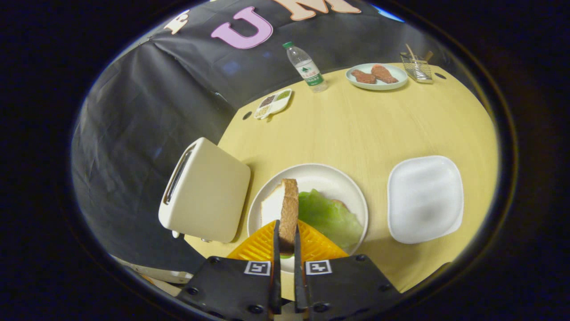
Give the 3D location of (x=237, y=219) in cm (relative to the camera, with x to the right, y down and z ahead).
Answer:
(-11.3, 13.3, 28.7)

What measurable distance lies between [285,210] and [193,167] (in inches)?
7.76

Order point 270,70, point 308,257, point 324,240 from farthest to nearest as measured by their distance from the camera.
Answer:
point 270,70, point 324,240, point 308,257

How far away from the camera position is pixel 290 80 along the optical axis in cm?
61.7

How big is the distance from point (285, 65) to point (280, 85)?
0.14 metres

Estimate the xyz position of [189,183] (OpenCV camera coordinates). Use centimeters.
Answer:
(-17.3, 3.3, 21.0)

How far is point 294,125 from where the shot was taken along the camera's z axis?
1.243 ft

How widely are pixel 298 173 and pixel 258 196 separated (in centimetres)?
9.0

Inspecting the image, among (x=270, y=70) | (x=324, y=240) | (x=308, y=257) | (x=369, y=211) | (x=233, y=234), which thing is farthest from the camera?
(x=270, y=70)

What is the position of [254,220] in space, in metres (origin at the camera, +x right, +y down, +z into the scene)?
(-0.065, 0.114, 0.246)

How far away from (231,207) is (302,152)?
0.20 meters

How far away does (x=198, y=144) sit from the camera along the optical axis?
0.778 ft

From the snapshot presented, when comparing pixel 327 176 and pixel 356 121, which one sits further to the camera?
pixel 356 121

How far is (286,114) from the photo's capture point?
434 millimetres

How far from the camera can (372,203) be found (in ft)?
0.60

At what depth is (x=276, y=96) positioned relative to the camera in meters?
0.53

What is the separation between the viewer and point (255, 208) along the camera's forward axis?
0.26m

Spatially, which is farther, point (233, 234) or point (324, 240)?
point (233, 234)

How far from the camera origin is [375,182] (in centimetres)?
19.8

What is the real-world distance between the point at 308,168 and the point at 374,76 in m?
0.40

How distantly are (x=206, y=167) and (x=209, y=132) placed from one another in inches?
26.86

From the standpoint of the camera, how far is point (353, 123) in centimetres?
27.5

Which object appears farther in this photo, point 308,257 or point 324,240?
point 324,240
